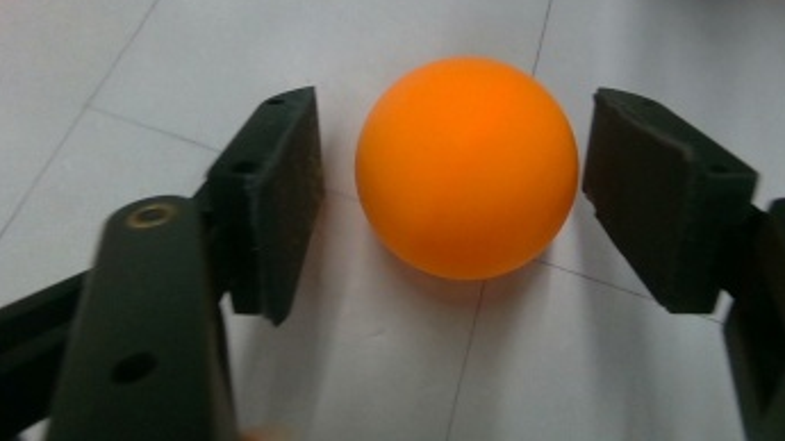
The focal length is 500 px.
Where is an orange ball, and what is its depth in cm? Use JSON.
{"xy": [465, 167], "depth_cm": 7.5}
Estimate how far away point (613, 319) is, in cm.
10.7
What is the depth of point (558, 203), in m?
0.081
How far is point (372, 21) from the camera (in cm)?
12.6
